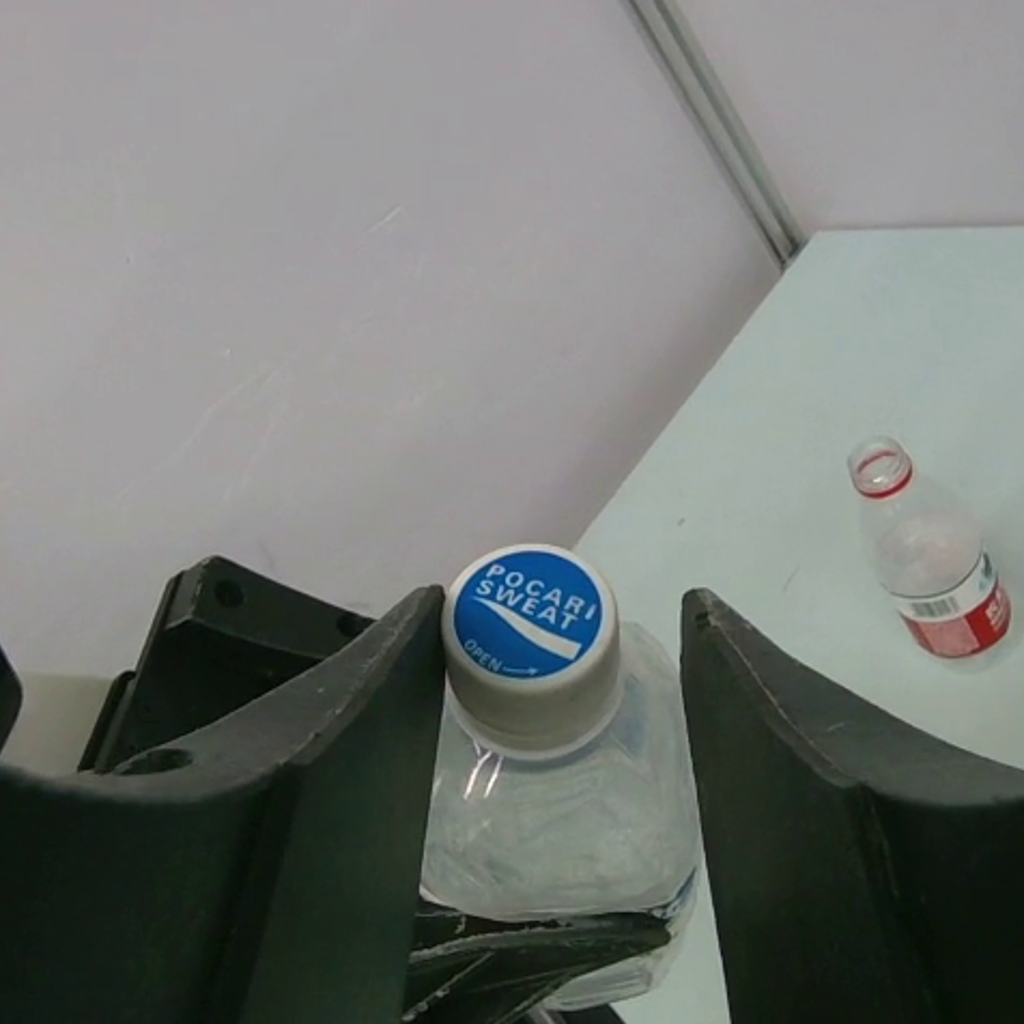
**Question:** Which one would leave less free room on a small plate if set down on it, the white cap at (532, 657) or the red-labelled bottle at (926, 545)?
**Answer:** the red-labelled bottle

**Question:** For the red-labelled bottle at (926, 545) to come early in a sideways sweep across the picture, which side should the sweep start on, right or left?
**Answer:** right

**Question:** Cutting away the image from the top down, is the red-labelled bottle at (926, 545) gone before the blue-labelled bottle at (562, 803)?
**Answer:** yes

**Question:** Suppose the wrist-camera picture is spun 180 degrees. Of the blue-labelled bottle at (562, 803) or the red-labelled bottle at (926, 545), which ends up closer to the image's top?
**Answer:** the blue-labelled bottle

**Question:** Someone mistakenly called the bigger of these two the smaller one. Which did they call smaller, the white cap at (532, 657) or the red-labelled bottle at (926, 545)?
**Answer:** the red-labelled bottle

**Question:** With only rightward moves allowed in the camera's view, which of the red-labelled bottle at (926, 545) or the white cap at (532, 657) should be moved to close the gap between them?
**Answer:** the white cap

